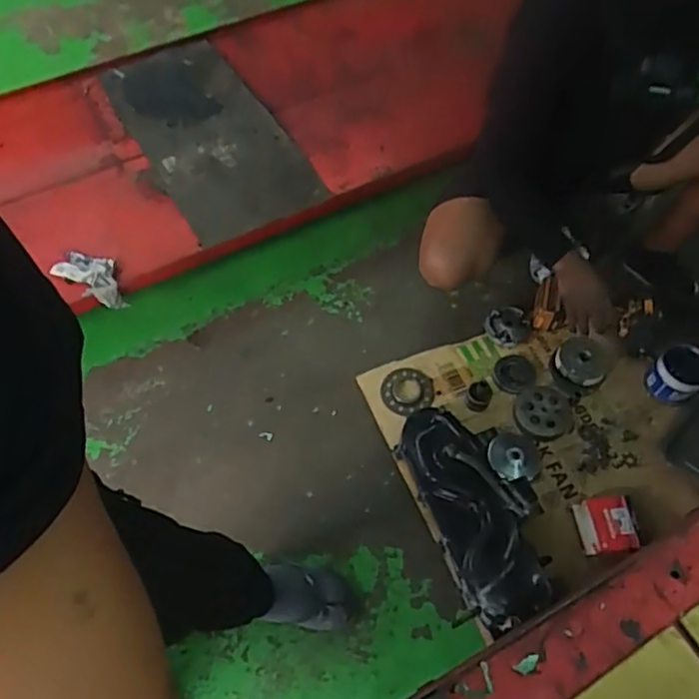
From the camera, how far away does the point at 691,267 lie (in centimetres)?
155.5

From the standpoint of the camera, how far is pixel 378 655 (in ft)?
3.76

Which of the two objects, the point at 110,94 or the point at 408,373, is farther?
the point at 110,94

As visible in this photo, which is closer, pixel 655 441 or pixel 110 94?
pixel 655 441

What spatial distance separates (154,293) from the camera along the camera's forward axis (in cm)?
156.6

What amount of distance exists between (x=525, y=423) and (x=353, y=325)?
18.32 inches

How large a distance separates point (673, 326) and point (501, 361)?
403mm

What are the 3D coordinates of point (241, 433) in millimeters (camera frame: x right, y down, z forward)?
(-241, 187, 1404)

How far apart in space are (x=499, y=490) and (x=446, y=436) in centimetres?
14.5

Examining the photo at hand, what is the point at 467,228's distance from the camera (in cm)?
133.6

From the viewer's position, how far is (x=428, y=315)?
158.4cm

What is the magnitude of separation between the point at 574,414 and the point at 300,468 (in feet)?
2.02

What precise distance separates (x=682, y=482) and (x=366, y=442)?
0.66m

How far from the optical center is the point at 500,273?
157.9 cm

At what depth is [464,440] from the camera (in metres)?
1.26

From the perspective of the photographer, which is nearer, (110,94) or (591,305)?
(591,305)

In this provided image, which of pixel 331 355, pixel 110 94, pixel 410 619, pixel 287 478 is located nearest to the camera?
pixel 410 619

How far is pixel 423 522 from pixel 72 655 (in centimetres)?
111.1

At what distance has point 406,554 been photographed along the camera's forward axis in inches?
48.68

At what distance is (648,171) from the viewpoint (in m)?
1.35

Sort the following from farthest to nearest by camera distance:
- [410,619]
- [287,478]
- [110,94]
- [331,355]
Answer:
[110,94], [331,355], [287,478], [410,619]

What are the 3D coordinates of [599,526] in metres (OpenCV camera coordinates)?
(0.497, 0.352, 1.254)

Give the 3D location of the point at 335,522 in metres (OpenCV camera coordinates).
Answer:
(-0.029, 0.353, 1.286)
